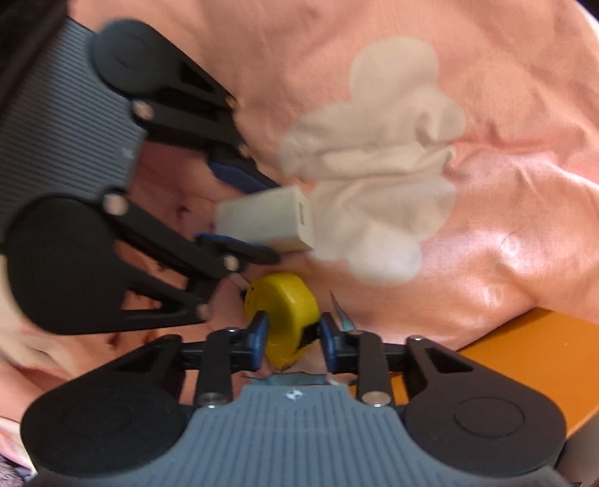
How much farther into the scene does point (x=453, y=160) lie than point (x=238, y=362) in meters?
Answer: 0.049
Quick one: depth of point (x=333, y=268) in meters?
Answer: 0.155
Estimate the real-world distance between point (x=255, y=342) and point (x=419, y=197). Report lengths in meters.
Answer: 0.116
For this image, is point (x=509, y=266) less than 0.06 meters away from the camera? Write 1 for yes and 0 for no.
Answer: 0
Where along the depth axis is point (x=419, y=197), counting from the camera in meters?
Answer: 0.146
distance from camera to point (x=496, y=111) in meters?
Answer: 0.118
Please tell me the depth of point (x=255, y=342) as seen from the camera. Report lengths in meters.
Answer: 0.095
